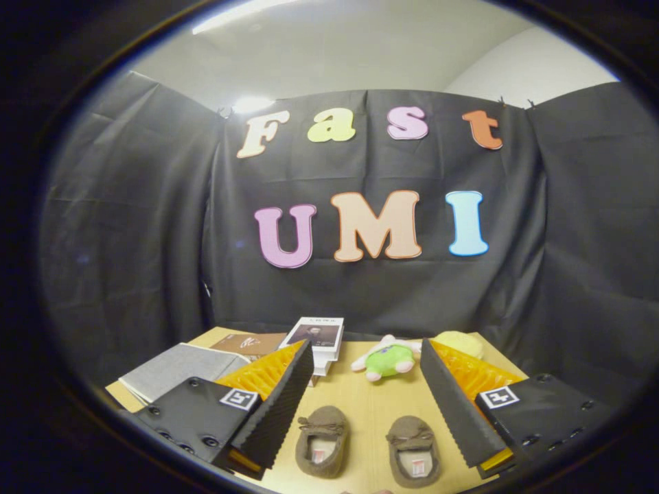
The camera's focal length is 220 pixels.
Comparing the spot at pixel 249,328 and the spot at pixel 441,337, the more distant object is the spot at pixel 249,328.
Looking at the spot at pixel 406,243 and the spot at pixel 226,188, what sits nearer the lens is the spot at pixel 406,243.
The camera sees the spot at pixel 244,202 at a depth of 105 cm.
